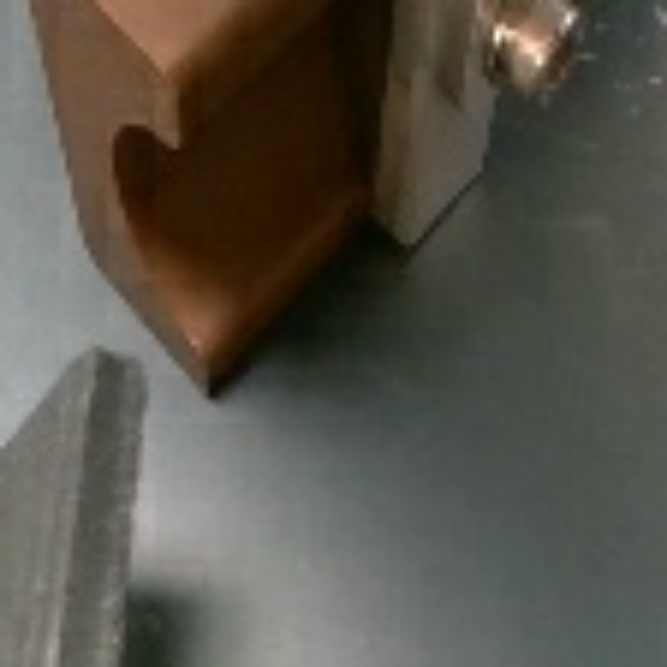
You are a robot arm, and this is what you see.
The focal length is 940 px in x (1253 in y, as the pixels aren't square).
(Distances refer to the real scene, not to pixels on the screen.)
How much is the distance from the spot at pixel 211,384 to the spot at pixel 366,50?
=> About 4.1 cm.
How much is the distance from the spot at pixel 497,306 to the spot at pixel 455,455?
=> About 2.0 cm.
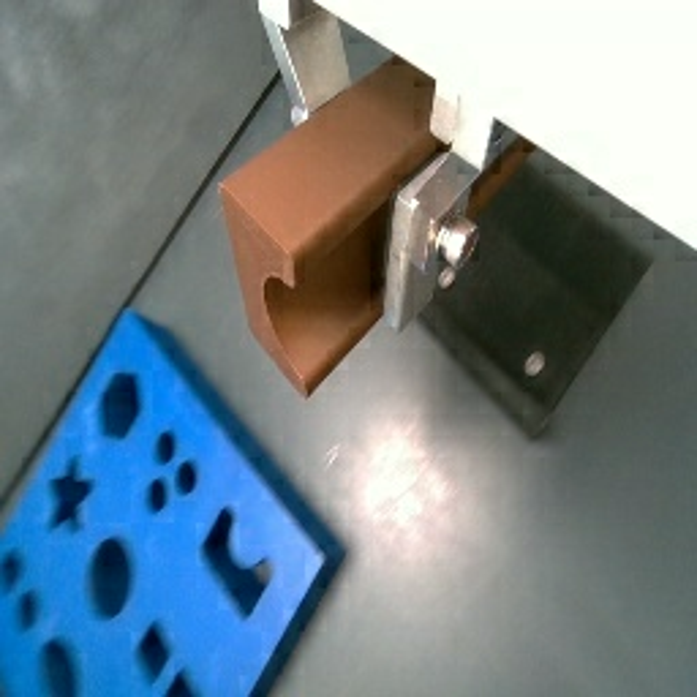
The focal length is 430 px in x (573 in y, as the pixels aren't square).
How much is the distance from the dark fixture @ 545,287 to the blue board @ 137,545?
=> About 32.3 cm.
How much is the distance from the spot at pixel 507,445 to the spot at pixel 398,311?
=> About 19.1 cm.
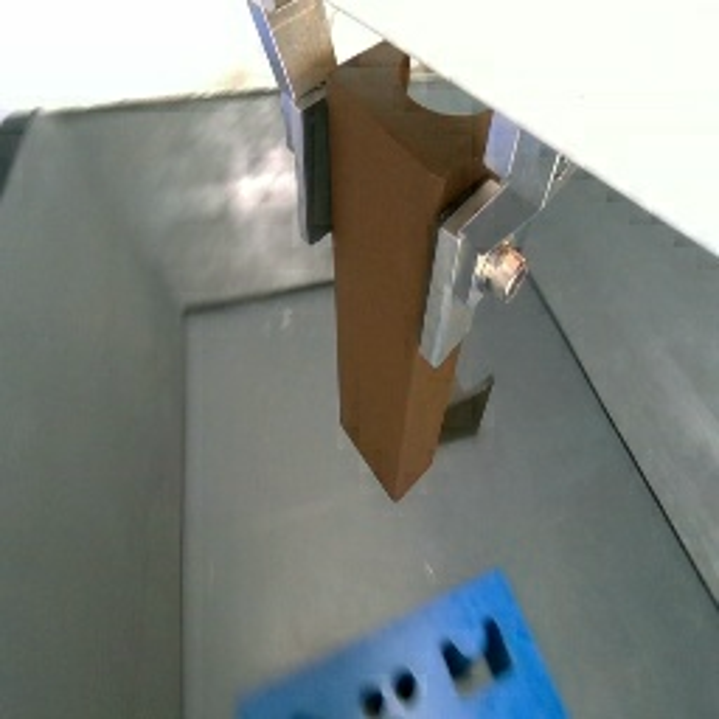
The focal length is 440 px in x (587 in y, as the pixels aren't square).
How much is the distance from the board @ 422,664 to the fixture @ 467,411?
=> About 20.4 cm.
How much is the distance from the spot at pixel 273,400 to the spot at pixel 130,515?
=> About 18.3 cm.
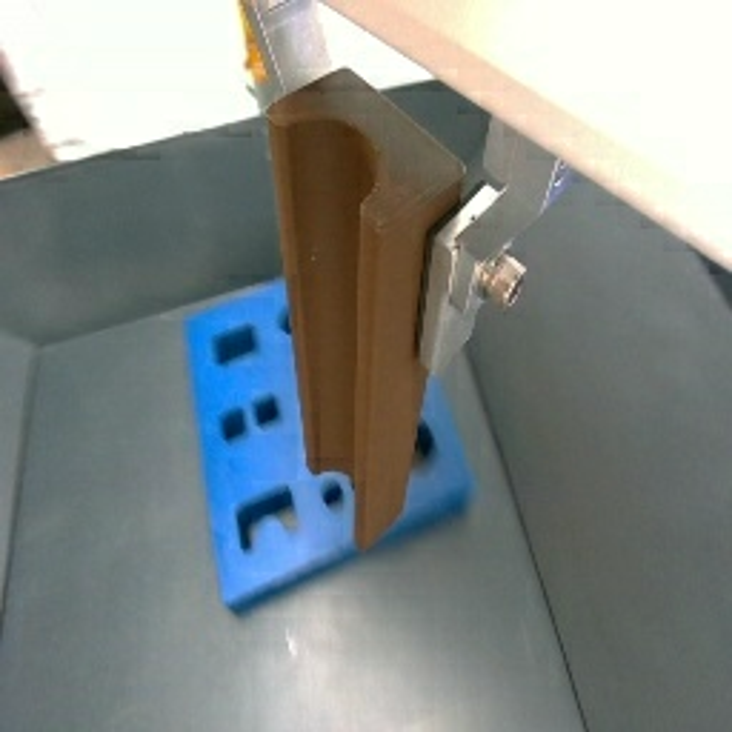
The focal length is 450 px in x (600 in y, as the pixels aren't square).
How much is the distance from the spot at pixel 719,438 to the board @ 273,473?
=> About 34.9 cm.
How much is the distance from the spot at pixel 147,484 to the spot at pixel 464,150?
=> About 44.2 cm.
